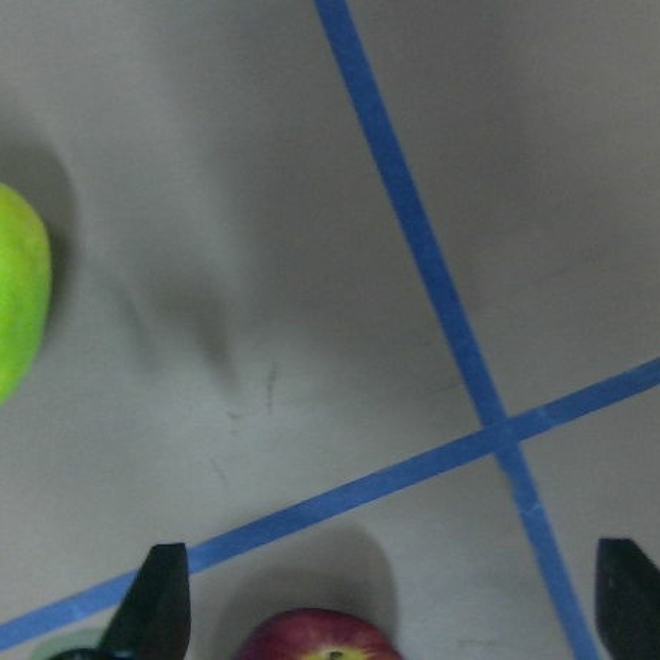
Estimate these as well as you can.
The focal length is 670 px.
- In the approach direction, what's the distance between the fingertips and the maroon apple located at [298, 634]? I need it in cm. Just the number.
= 7.7
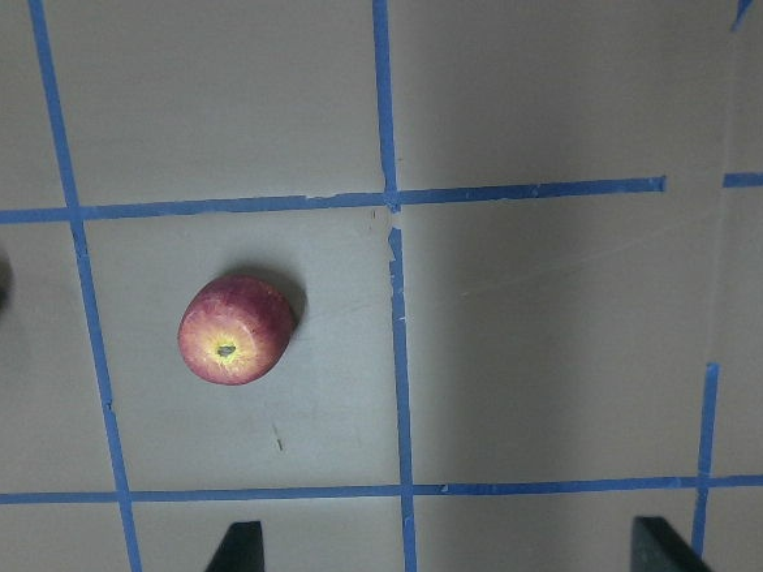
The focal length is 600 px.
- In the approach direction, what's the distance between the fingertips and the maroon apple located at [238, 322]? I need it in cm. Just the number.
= 24.5
